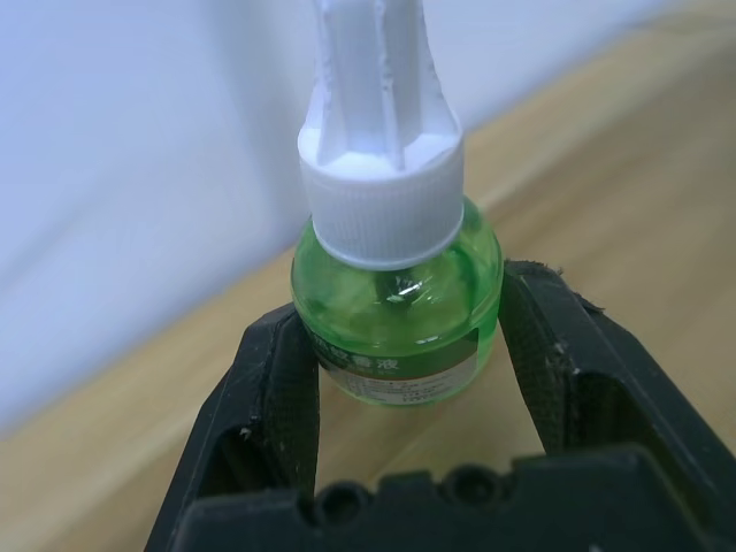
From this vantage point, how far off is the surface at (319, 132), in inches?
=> ~2.5 in.
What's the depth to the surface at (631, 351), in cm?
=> ~6.6 cm.
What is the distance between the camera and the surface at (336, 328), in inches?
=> ~3.1 in.
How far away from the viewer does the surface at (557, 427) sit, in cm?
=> ~7.0 cm.
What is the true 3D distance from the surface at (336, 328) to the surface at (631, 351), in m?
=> ~0.046 m.
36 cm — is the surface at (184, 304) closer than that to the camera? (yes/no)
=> Yes.
